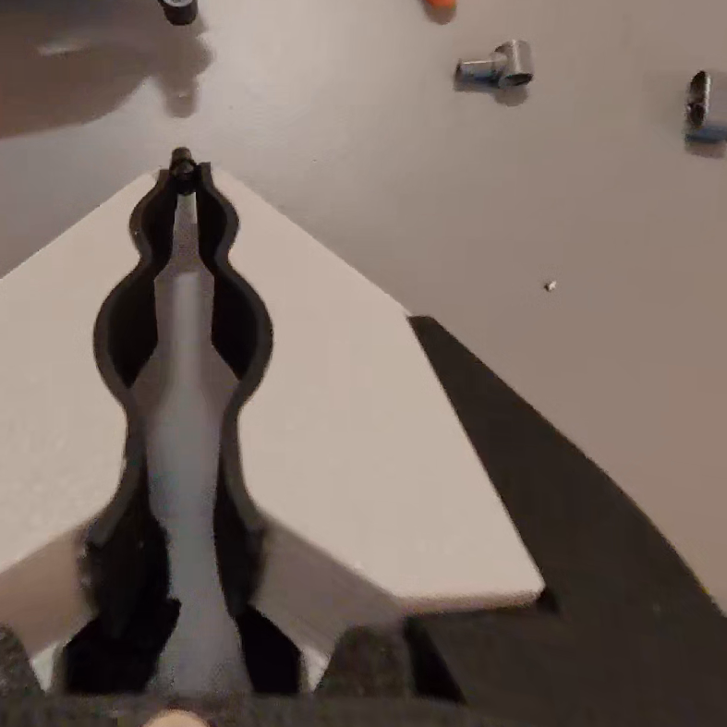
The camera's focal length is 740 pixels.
1. Estimate depth: pixel column 708, row 256. Use millimetres.
about 177 mm
2. What is the true 3D distance from pixel column 708, row 256 to pixel column 393, row 238, in millimetres?
about 65 mm
3. Please report the distance between the lens and pixel column 560, row 560. Use millimetres.
about 76 mm
4. Can you tell how far pixel column 393, row 238 is from the camera, in millimetres?
about 165 mm
